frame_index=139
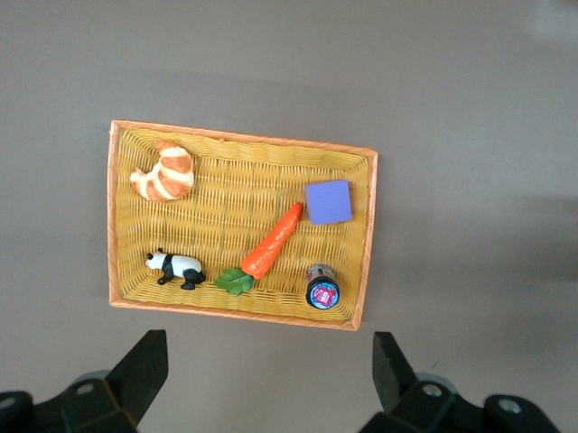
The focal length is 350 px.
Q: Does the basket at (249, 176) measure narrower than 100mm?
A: nope
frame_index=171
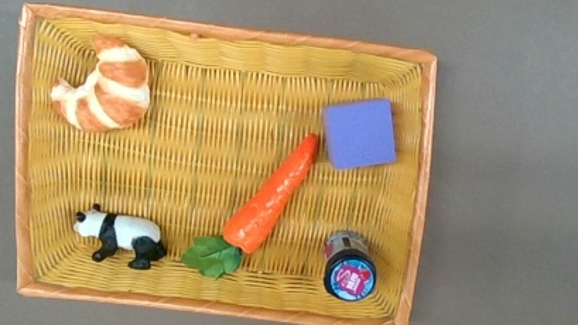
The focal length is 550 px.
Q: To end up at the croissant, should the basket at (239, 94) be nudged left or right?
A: left
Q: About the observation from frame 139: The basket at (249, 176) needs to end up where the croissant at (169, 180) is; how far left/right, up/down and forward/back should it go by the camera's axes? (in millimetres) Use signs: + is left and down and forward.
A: [114, 13, -52]
